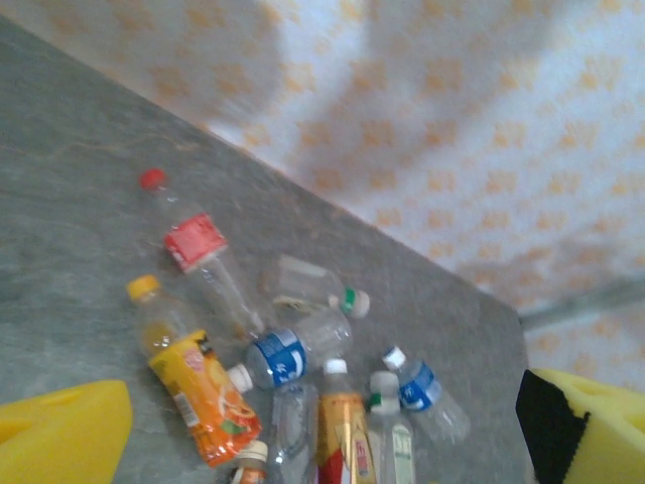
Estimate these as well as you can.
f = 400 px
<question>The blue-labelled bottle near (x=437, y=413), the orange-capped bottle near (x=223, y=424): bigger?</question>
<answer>the orange-capped bottle</answer>
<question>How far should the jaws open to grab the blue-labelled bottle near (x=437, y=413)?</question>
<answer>about 6.2 cm</answer>
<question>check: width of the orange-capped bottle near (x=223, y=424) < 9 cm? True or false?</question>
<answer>true</answer>
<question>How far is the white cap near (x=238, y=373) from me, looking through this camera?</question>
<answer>about 44.8 cm</answer>
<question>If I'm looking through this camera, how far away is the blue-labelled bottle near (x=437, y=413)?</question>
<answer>about 57.4 cm</answer>
